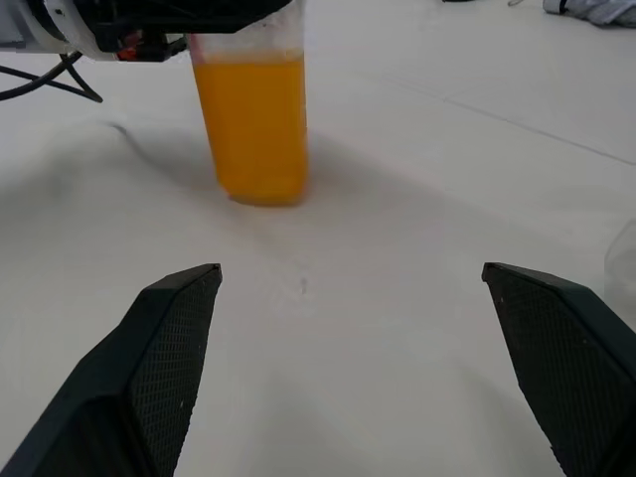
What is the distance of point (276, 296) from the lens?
0.656 ft

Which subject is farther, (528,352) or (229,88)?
(229,88)

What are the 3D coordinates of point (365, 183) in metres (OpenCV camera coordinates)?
(0.037, -0.038, 0.264)

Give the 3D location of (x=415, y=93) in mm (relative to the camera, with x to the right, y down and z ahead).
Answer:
(98, -136, 361)

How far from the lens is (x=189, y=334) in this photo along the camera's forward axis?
0.080 meters

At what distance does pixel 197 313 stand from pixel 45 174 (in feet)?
0.998

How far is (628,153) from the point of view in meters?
0.267

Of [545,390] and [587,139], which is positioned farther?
[587,139]

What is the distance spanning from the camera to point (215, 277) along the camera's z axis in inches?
3.94

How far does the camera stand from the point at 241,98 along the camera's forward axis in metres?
0.217

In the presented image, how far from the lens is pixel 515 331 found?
8.8 cm

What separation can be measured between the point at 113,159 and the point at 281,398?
0.873 feet

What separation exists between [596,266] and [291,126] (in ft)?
0.578

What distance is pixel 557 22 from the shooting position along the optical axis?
49.4 cm

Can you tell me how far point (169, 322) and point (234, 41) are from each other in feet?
0.562

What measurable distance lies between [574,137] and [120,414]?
0.336m

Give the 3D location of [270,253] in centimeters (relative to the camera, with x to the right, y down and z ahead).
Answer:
(-2.2, 0.8, 22.4)

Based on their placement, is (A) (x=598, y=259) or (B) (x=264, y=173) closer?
(A) (x=598, y=259)

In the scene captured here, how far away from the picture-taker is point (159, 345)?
6.6 cm

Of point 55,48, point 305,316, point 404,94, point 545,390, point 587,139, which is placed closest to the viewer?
point 545,390

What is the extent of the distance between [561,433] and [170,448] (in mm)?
70

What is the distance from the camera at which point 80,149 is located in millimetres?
339

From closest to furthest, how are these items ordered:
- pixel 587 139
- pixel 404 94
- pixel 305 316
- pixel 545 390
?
pixel 545 390 → pixel 305 316 → pixel 587 139 → pixel 404 94
